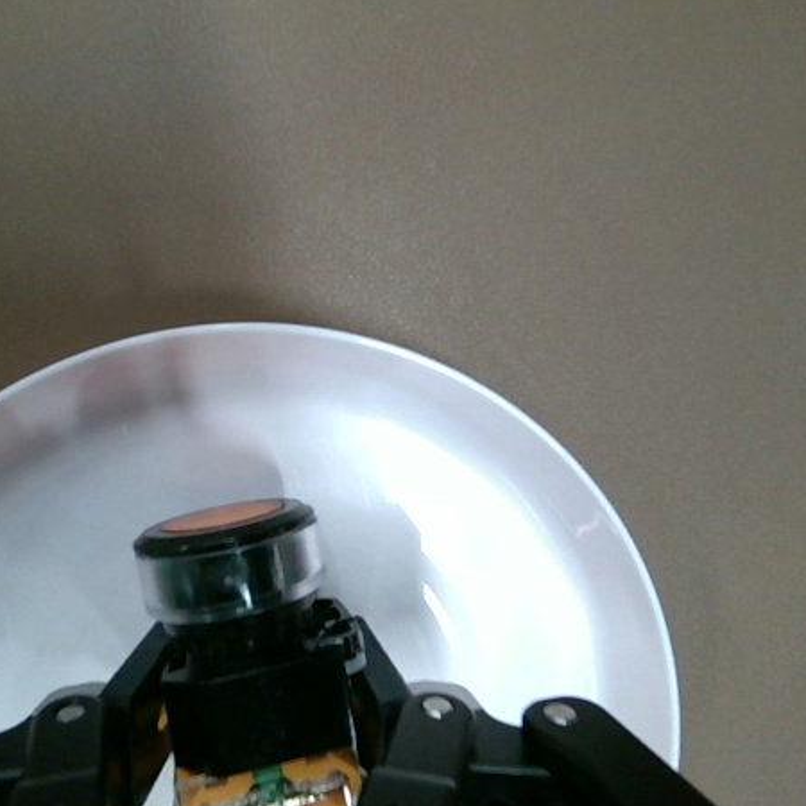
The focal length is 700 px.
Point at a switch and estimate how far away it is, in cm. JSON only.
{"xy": [228, 566], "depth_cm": 12.2}
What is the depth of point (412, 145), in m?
0.15
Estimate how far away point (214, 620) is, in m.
0.12
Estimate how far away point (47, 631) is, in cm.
14.2
